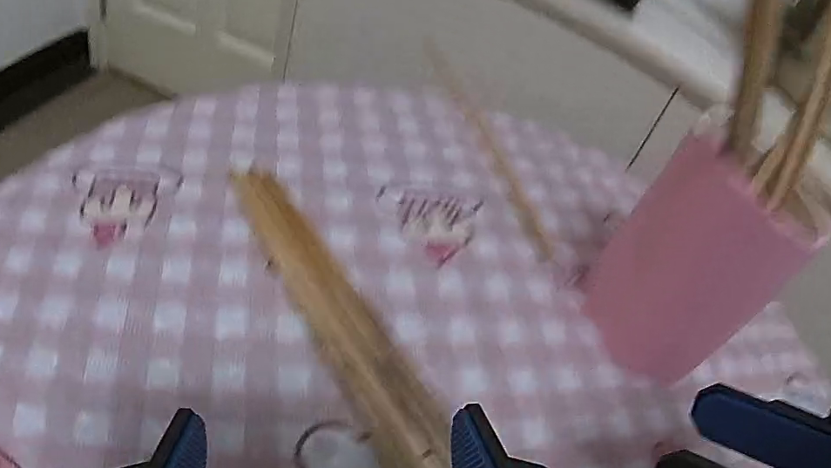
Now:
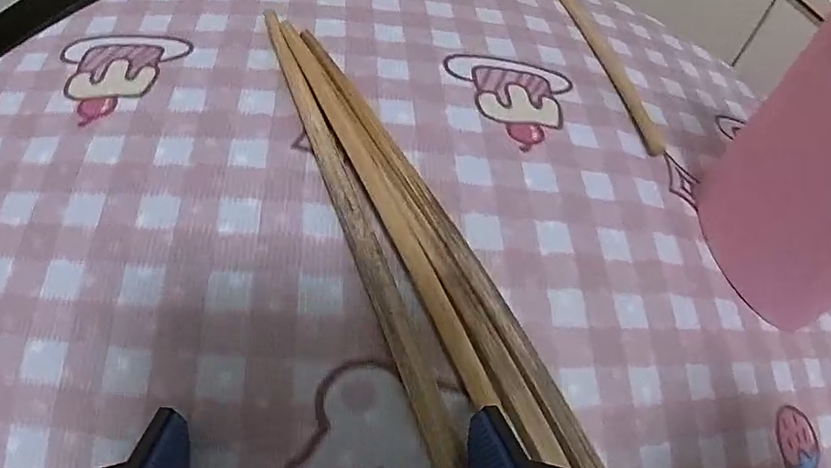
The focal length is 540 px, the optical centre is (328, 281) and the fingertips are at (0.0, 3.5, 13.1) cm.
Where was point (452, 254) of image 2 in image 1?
[386, 345]
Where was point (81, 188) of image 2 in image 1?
[106, 297]
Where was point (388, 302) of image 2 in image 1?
[343, 379]
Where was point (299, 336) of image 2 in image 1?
[280, 407]
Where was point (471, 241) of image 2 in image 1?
[399, 337]
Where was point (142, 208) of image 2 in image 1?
[157, 315]
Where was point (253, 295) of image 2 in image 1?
[246, 380]
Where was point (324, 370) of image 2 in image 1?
[300, 430]
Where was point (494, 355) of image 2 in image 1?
[420, 414]
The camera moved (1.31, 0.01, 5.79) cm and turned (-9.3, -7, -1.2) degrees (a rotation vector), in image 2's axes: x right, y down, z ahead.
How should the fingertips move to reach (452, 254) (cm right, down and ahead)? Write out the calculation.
In image 1: (386, 345)
Lens distortion: small
Corrected for the turn = (386, 345) rotated by (9.3, 7, 1.2) degrees = (453, 259)
Parallax in y = 259 - 254 = 5 px, too small to triangulate
Depth ≈ 14.8 cm
Right of the camera = (x - centre x) · depth / focal length = (452 - 328) · 14.8 / 540 = 3.4 cm
Down from the camera = (y - centre y) · depth / focal length = (254 - 281) · 14.8 / 540 = -0.7 cm
Offset = (right, down, depth) - fingertips = (3.4, -0.7, 14.8) - (0.0, 3.5, 13.1) = (3.4, -4.2, 1.7) cm
Is that point where the fingertips would close? no
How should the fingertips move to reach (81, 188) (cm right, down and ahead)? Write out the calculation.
In image 1: (106, 297)
Lens distortion: significant, but it mostly cancels in the depth
Corrected for the turn = (106, 297) rotated by (9.3, 7, 1.2) degrees = (179, 206)
Parallax in x = 179 - 81 = 98 px
Pixels from centre = 179 - 328 = -149 px
Depth = (focal length · move right - pixels from centre · move ahead) / parallax = (540 · 1.31 - (-149) · 5.79) / 98 = (707.4 - (-862.71)) / 98 = 1570.11 / 98 = 16.0 cm
Right of the camera ≈ -8.0 cm
Down from the camera ≈ -3.0 cm
Offset = (right, down, depth) - fingertips = (-8.0, -3.0, 16.0) - (0.0, 3.5, 13.1) = (-8.0, -6.5, 2.9) cm
Is that point where the fingertips would close? no
